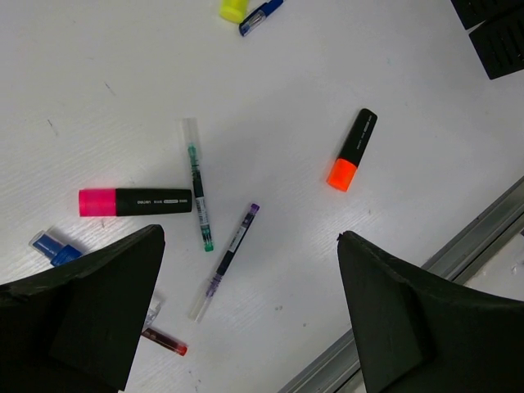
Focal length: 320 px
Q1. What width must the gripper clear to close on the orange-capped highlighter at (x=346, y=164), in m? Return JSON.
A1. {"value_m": 0.025}

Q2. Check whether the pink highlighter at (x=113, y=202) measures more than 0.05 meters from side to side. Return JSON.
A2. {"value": false}

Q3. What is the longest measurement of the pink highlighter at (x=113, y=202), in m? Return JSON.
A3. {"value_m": 0.104}

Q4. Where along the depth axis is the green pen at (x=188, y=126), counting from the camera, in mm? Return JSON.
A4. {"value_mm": 339}

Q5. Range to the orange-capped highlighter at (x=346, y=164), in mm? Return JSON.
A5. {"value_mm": 378}

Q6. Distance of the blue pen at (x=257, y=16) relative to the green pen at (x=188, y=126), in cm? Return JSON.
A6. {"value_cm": 14.5}

